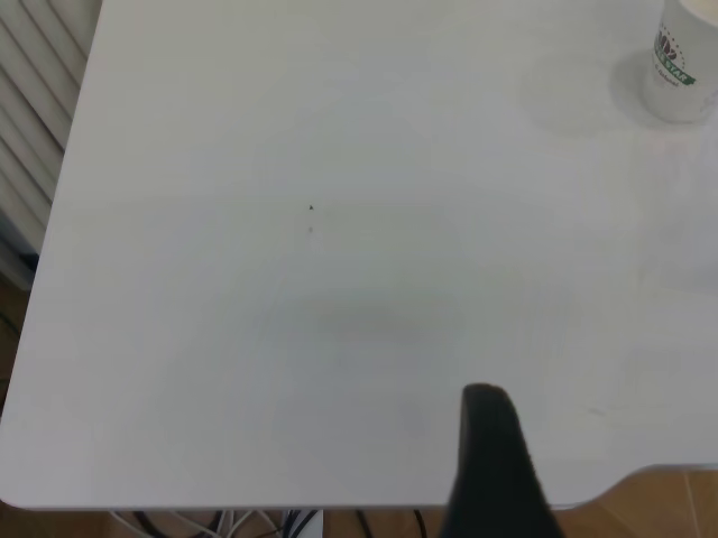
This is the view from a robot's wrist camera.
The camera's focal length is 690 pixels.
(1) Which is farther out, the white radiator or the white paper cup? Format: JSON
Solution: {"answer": "white radiator"}
